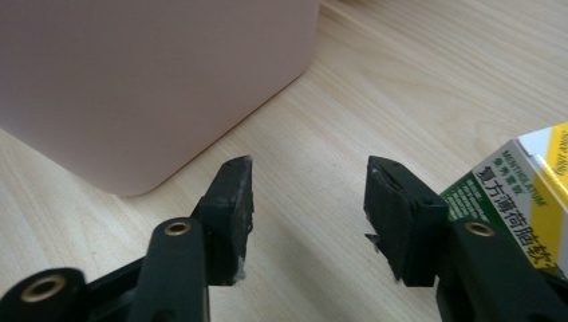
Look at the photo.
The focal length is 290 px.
Q: Which is closer to where the photo was taken from, the small carton @ (520, 195) or the surface at (480, 58)?
A: the small carton @ (520, 195)
Q: Need the closer of the surface at (501, 19) and the surface at (379, 258) to the camera.
A: the surface at (379, 258)
Q: Please report the distance between the lens and the surface at (422, 306).
A: 126 mm
